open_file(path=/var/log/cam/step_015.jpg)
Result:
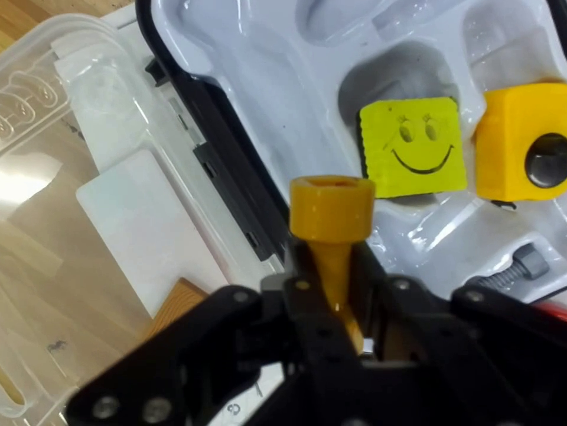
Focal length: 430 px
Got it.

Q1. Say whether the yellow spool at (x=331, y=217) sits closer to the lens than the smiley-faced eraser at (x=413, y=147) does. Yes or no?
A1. yes

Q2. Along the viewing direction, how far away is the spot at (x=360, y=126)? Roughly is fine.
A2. 241 millimeters

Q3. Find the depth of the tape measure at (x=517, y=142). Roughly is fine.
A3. 243 millimeters

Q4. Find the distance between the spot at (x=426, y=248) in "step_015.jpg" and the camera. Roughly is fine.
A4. 283 millimeters

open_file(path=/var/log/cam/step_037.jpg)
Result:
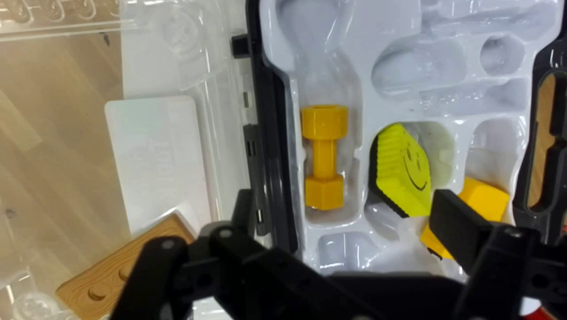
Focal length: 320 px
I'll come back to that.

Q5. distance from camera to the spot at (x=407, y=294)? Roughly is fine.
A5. 89 millimeters

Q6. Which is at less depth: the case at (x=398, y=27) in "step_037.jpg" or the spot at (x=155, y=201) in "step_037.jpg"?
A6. the case at (x=398, y=27) in "step_037.jpg"

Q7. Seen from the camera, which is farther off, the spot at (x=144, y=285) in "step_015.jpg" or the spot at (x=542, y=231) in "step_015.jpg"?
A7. the spot at (x=144, y=285) in "step_015.jpg"

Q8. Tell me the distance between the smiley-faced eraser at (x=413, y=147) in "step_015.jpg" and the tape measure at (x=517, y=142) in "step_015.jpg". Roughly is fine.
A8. 58 millimeters

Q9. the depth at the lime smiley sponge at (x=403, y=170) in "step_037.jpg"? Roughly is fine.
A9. 212 millimeters

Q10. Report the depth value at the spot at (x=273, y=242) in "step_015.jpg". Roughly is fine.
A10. 257 millimeters

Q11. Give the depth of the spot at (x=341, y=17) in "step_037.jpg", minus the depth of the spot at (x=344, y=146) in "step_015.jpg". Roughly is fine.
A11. -46 millimeters

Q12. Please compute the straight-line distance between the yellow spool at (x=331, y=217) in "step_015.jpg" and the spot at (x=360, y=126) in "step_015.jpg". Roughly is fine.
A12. 105 millimeters

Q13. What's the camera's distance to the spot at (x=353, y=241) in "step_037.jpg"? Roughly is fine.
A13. 237 millimeters

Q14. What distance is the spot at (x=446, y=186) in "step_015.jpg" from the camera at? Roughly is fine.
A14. 240 millimeters

